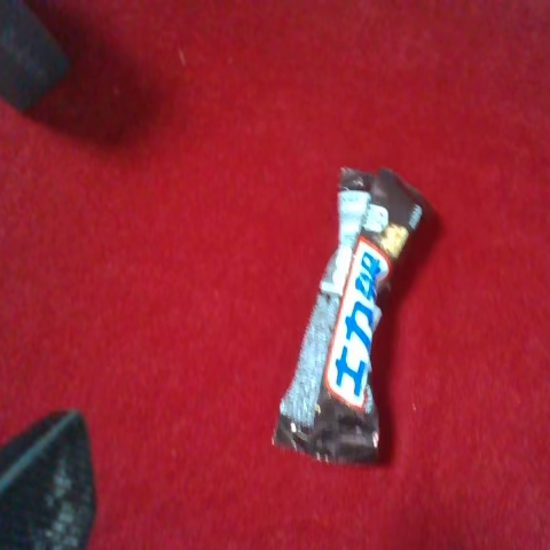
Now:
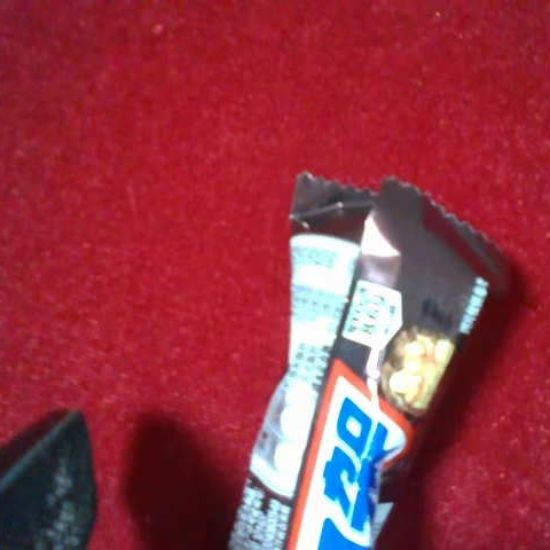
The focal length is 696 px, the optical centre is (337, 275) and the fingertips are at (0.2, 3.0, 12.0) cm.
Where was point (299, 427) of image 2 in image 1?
[344, 264]
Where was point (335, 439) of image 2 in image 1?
[360, 268]
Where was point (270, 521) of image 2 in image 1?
[331, 306]
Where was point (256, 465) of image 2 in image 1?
[323, 286]
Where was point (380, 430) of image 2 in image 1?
[379, 263]
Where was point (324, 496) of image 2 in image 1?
[355, 291]
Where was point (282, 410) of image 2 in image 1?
[336, 258]
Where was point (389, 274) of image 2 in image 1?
[382, 202]
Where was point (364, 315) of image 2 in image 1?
[372, 218]
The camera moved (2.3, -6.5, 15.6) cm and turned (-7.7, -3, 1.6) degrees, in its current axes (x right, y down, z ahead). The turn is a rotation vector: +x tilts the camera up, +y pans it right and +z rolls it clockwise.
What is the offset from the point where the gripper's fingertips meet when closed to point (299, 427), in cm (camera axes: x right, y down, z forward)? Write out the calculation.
Match in image 1: (344, 264)
Lens distortion: small
Without the rotation = (344, 264) rotated by (7.7, 3, -1.6) degrees = (379, 169)
Parallax in y = 169 - 427 = -258 px
Pixels from centre = 169 - 275 = -106 px
Depth = (focal length * move down - pixels from centre * move ahead) / parallax = (696 * (-6.5) - (-106) * 15.6) / (-258) = (-4524 - (-1653.6)) / (-258) = -2870.4 / (-258) = 11.1 cm
Right of the camera = (x - centre x) * depth / focal length = (299 - 337) * 11.1 / 696 = -0.6 cm
Down from the camera = (y - centre y) * depth / focal length = (427 - 275) * 11.1 / 696 = 2.4 cm
Offset = (right, down, depth) - fingertips = (-0.6, 2.4, 11.1) - (0.2, 3.0, 12.0) = (-0.8, -0.6, -0.9) cm
Between the fingers? yes
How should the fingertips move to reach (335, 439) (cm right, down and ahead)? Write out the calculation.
Match in image 1: (360, 268)
Lens distortion: small
Without the rotation = (360, 268) rotated by (7.7, 3, -1.6) degrees = (396, 172)
Parallax in y = 172 - 439 = -267 px
Pixels from centre = 172 - 275 = -103 px
Depth = (focal length * move down - pixels from centre * move ahead) / parallax = (696 * (-6.5) - (-103) * 15.6) / (-267) = (-4524 - (-1606.8)) / (-267) = -2917.2 / (-267) = 10.9 cm
Right of the camera = (x - centre x) * depth / focal length = (335 - 337) * 10.9 / 696 = 0.0 cm
Down from the camera = (y - centre y) * depth / focal length = (439 - 275) * 10.9 / 696 = 2.6 cm
Offset = (right, down, depth) - fingertips = (0.0, 2.6, 10.9) - (0.2, 3.0, 12.0) = (-0.2, -0.4, -1.1) cm
Between the fingers? yes
